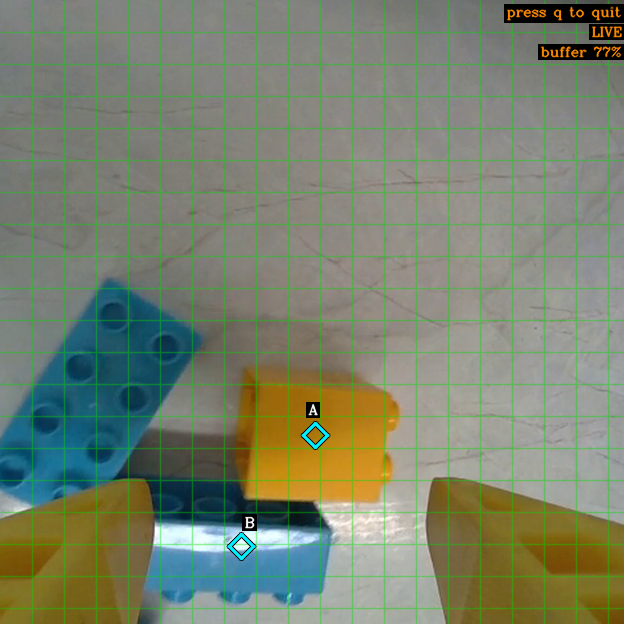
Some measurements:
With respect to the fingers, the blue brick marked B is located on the left.
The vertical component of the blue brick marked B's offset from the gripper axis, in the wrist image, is 4 centimetres down.
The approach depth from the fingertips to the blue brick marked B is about 3 centimetres.
